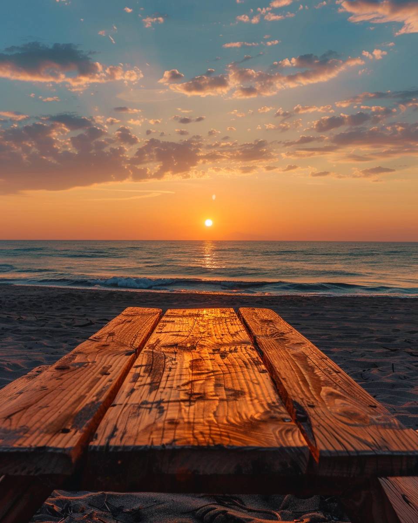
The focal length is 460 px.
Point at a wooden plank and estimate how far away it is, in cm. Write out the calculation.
Pixel: (197, 409)
Edges: (90, 443), (274, 387)
Size in the image = √((274 − 90)² + (443 − 387)²) = 192 px
Physical size ≈ 26.0 cm
Distance = focal length × physical size ÷ size in the image = 460 × 26.0 ÷ 192 = 62.3 cm
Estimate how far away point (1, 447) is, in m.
0.56
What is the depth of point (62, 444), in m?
0.55
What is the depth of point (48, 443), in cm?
55.9
